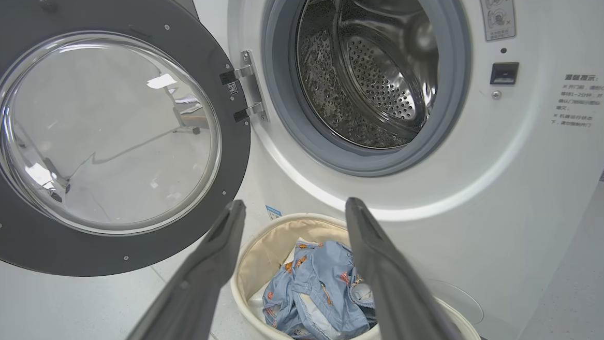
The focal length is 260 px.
The surface at 533,186 has a depth from the camera of 0.27m.
From where the picture was taken, the surface at 548,111 is about 0.23m away.
The range from the camera to the surface at 362,165 is 0.44m.
For the surface at 224,339 versus the surface at 143,238, closer to the camera is the surface at 143,238.
Of the two, the surface at 319,323 and the surface at 338,239, the one nearest the camera is the surface at 319,323.
